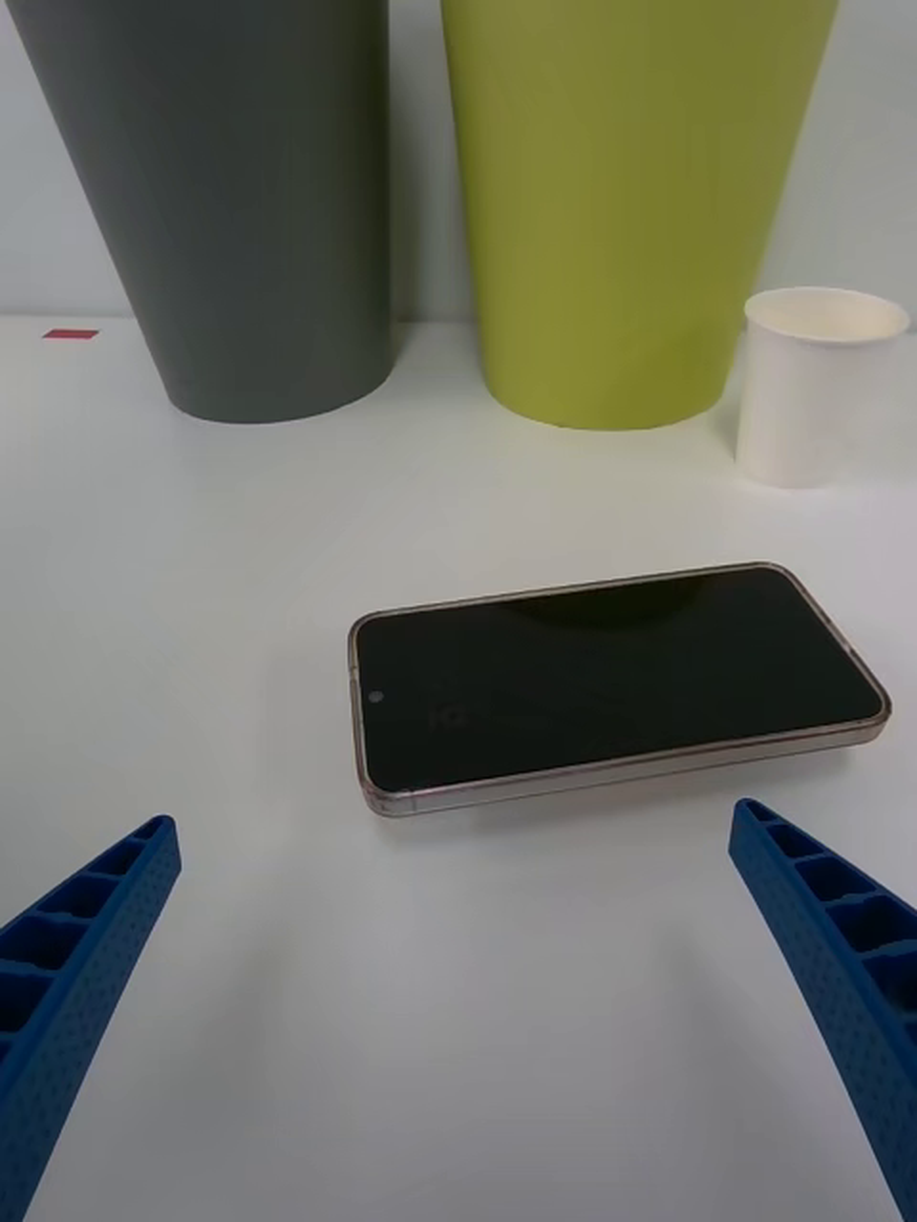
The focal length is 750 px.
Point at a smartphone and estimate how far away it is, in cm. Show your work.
Position in the image: (476, 701)
Edge pixels: (354, 720), (846, 643)
Span in pixels = sqrt((846 - 354)**2 + (720 - 643)**2) = 498 px
Physical span ~ 16.3 cm
Distance = focal length * physical span / span in pixels = 750 * 16.3 / 498 = 24.5 cm
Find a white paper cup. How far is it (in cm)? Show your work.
Position in the image: (807, 371)
Edge pixels: (816, 485), (829, 289)
Span in pixels = sqrt((829 - 816)**2 + (485 - 289)**2) = 196 px
Physical span ~ 9.7 cm
Distance = focal length * physical span / span in pixels = 750 * 9.7 / 196 = 37.1 cm
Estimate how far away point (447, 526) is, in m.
0.375
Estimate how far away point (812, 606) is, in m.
0.260
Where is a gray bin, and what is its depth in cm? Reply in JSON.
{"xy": [243, 193], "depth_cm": 37.9}
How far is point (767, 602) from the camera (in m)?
0.262
